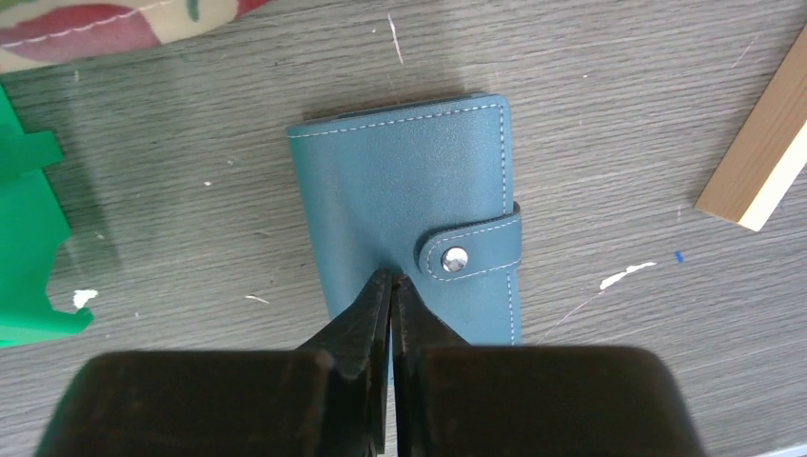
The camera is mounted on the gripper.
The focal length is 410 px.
**Question:** Is the direct distance between the floral cloth @ (54, 30) and the gripper's fingertips at most 9 inches?
**Answer:** yes

**Question:** To place the floral cloth @ (54, 30) at the card holder @ (404, 167), which direction across the image would it travel, left or right?
**Answer:** right

**Question:** In this photo, which way must the card holder @ (404, 167) travel vertically to reach the floral cloth @ (54, 30): up or down?
**Answer:** up

